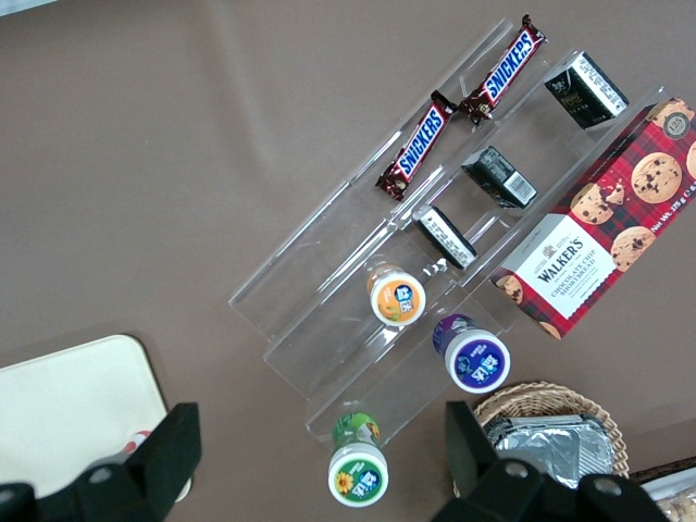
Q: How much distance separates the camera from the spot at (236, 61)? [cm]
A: Somewhere near 55.1 cm.
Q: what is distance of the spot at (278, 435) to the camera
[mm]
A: Its depth is about 601 mm.
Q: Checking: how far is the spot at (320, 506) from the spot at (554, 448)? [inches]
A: roughly 12.8 in
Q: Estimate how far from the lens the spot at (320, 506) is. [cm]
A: Roughly 61.2 cm from the viewpoint.
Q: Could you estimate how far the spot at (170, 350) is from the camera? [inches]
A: About 23.0 in from the camera.
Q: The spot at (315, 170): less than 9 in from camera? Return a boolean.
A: false
